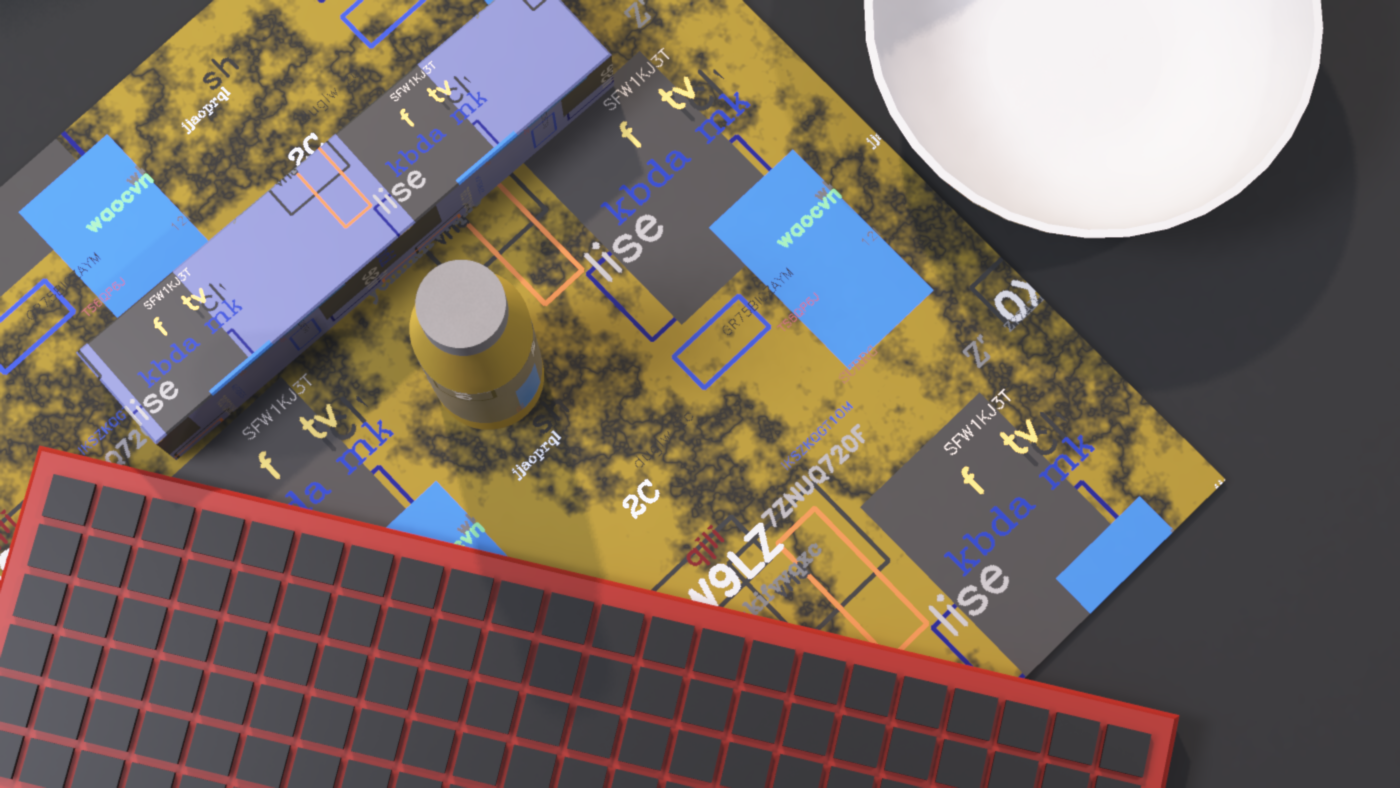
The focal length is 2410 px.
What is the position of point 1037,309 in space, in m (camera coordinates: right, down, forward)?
(0.129, -0.032, 0.926)

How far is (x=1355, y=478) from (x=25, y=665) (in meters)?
0.501

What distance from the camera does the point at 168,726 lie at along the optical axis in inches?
34.50

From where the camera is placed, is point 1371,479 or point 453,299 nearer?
point 453,299

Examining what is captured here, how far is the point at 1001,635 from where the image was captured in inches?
35.51

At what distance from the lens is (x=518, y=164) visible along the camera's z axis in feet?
3.053

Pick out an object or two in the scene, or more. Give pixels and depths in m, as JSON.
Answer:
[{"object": "box", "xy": [348, 218], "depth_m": 0.891}]

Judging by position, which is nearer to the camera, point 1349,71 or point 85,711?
point 85,711

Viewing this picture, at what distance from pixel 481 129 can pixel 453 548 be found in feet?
0.512

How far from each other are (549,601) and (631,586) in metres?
0.031

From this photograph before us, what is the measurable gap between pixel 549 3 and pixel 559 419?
0.514 ft

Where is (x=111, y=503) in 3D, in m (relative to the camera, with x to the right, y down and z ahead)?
(-0.217, 0.040, 0.891)

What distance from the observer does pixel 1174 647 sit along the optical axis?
0.905 meters

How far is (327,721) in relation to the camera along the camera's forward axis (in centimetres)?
87.7

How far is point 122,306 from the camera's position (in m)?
0.923

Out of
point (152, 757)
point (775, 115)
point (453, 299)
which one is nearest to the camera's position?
point (453, 299)

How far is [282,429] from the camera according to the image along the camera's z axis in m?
0.914

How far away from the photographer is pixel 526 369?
0.855m
